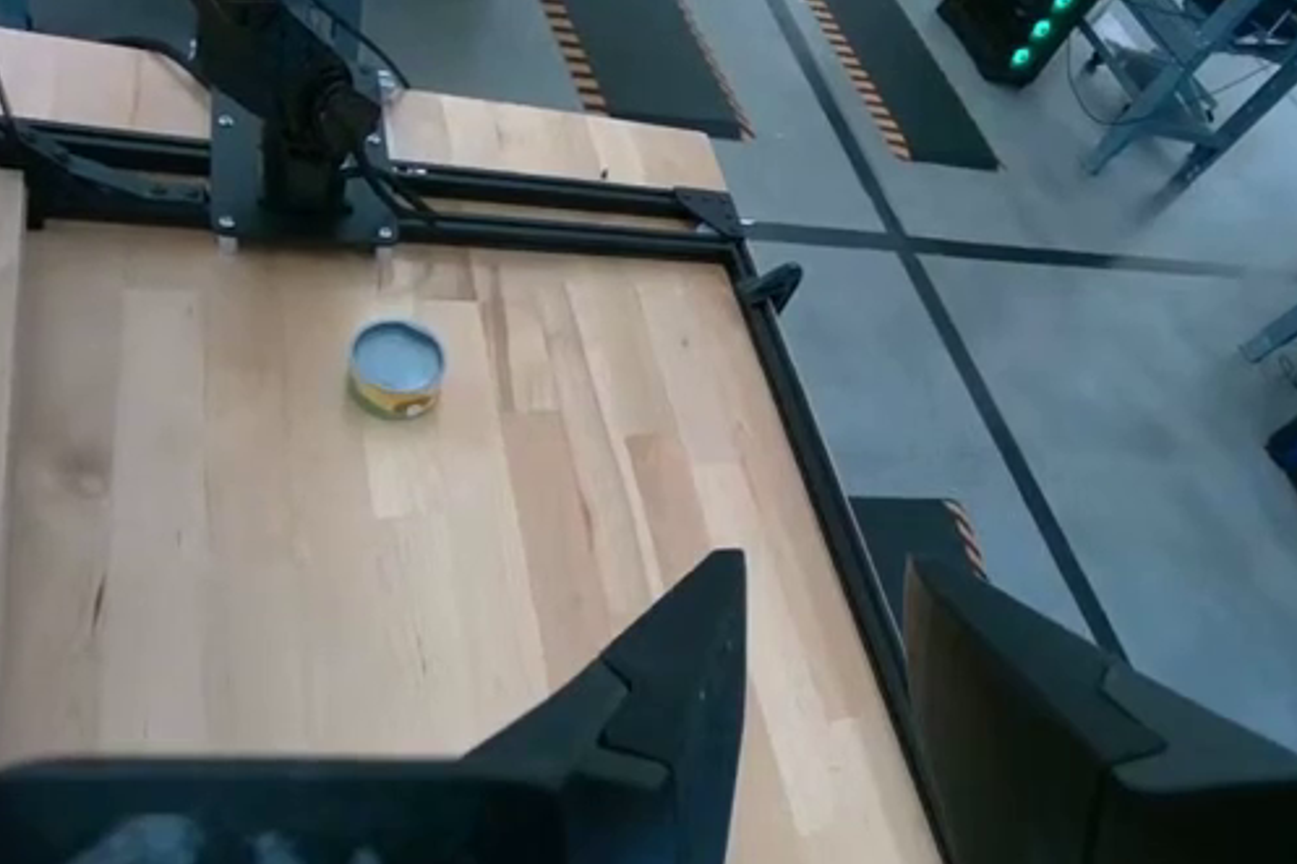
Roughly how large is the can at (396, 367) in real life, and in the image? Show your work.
Physical size ≈ 6.8 cm
Opposite edges: (396, 322), (396, 416)
Size in the image = 416 - 322 = 94 px
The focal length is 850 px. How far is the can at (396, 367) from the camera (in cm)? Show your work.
Distance = focal length * physical size / size in the image = 850 * 6.8 / 94 = 61.5 cm
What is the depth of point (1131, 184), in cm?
334.2
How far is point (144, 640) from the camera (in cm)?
46.3
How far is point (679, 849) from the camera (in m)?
0.063
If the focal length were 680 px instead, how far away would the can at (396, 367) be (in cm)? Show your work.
Distance = focal length * physical size / size in the image = 680 * 6.8 / 94 = 49.2 cm
